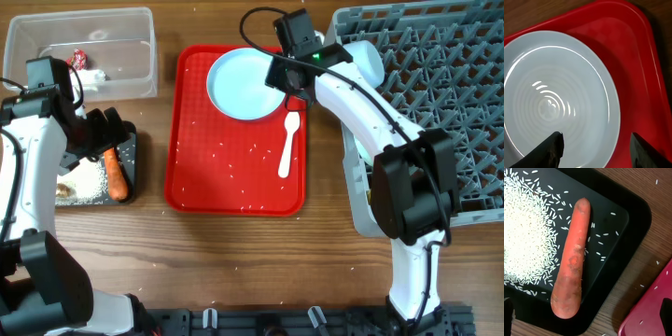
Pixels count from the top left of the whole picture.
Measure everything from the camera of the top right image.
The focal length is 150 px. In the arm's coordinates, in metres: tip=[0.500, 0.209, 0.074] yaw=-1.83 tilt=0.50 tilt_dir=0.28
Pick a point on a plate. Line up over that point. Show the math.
Plate: pixel (550, 93)
Spot straight below the gripper: (613, 115)
Offset right in the picture ≈ -0.079 m
Offset up in the picture ≈ 0.021 m
Picture right, in the arm's axes = (cos(yaw), sin(yaw)) = (cos(-1.83), sin(-1.83)) = (-0.256, -0.967)
Picture up, in the arm's axes = (-sin(yaw), cos(yaw)) = (0.967, -0.256)
Move = offset right × picture right + offset up × picture up = -0.079 × (-0.256, -0.967) + 0.021 × (0.967, -0.256) = (0.041, 0.071) m
Target = tip + move = (0.500, 0.209) + (0.041, 0.071) = (0.541, 0.280) m
Distance to move = √(0.041² + 0.071²) = 0.082 m
Lined up to begin with (within 0.02 m)? 0.082 ≥ 0.02, so no
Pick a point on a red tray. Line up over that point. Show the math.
Red tray: pixel (645, 55)
Spot straight below the gripper: (613, 115)
Offset right in the picture ≈ 0.033 m
Offset up in the picture ≈ 0.064 m
Picture right, in the arm's axes = (cos(yaw), sin(yaw)) = (cos(-1.83), sin(-1.83)) = (-0.256, -0.967)
Picture up, in the arm's axes = (-sin(yaw), cos(yaw)) = (0.967, -0.256)
Move = offset right × picture right + offset up × picture up = 0.033 × (-0.256, -0.967) + 0.064 × (0.967, -0.256) = (0.053, -0.048) m
Target = tip + move = (0.500, 0.209) + (0.053, -0.048) = (0.553, 0.161) m
Distance to move = √(0.053² + (-0.048)²) = 0.072 m
Lined up to begin with (within 0.02 m)? 0.072 ≥ 0.02, so no
